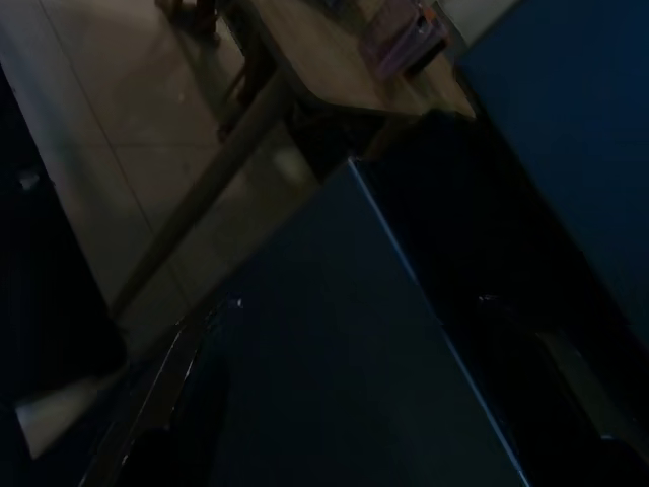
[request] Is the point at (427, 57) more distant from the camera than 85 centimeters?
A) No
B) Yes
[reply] A
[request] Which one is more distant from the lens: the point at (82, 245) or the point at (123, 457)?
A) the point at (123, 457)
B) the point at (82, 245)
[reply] B
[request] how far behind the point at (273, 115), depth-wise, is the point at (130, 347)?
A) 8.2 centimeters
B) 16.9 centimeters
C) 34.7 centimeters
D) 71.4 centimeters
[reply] C
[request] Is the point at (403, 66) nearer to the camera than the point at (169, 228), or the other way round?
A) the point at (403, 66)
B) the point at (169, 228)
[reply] A
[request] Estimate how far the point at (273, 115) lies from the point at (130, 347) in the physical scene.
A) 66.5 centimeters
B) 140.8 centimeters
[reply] A
